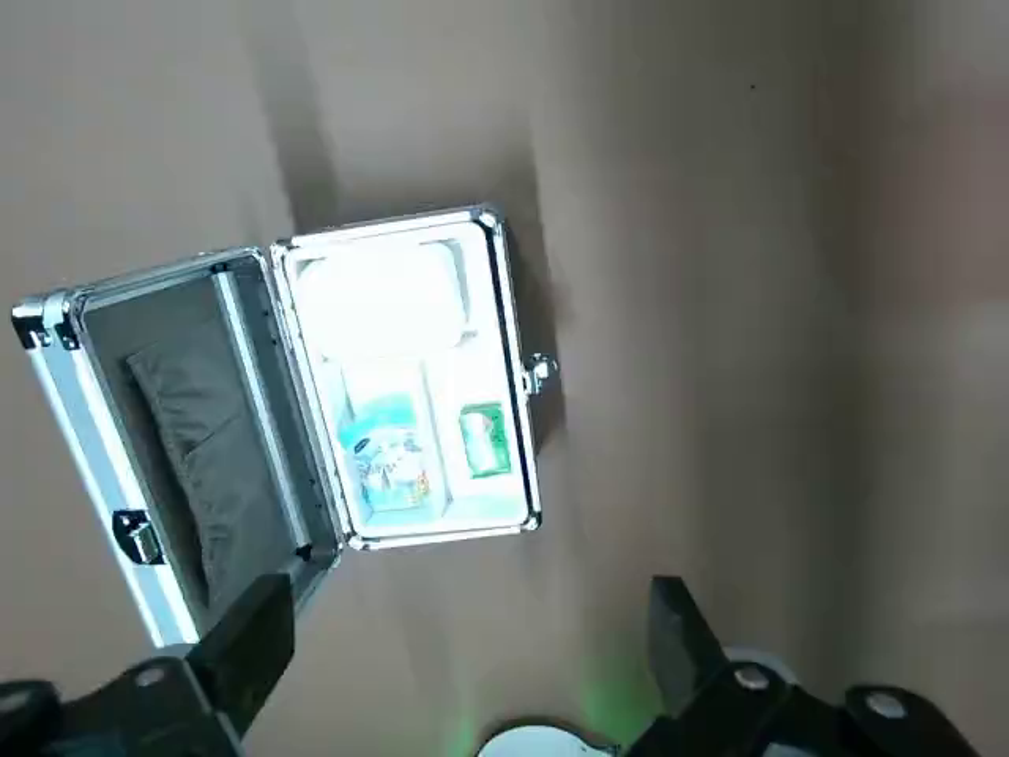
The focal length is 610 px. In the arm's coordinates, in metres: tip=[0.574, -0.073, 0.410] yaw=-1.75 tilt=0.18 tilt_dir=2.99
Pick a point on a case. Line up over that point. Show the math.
Case: at (292, 402)
Going straight down, the gripper lands at: (500, 327)
Offset right in the image: about -0.160 m
Offset up in the image: about -0.057 m
Image right, in the arm's axes = (cos(yaw), sin(yaw)) = (cos(-1.75), sin(-1.75)) = (-0.178, -0.984)
Image up, in the arm's axes = (-sin(yaw), cos(yaw)) = (0.984, -0.178)
Move = offset right * image right + offset up * image up = -0.160 * (-0.178, -0.984) + (-0.057) * (0.984, -0.178) = (-0.028, 0.168) m
New position = tip + move = (0.574, -0.073) + (-0.028, 0.168) = (0.546, 0.095) m
Length of the move = sqrt((-0.028)^2 + 0.168^2) = 0.170 m
Lined up to begin with (within 0.02 m)? 0.170 >= 0.02, so no
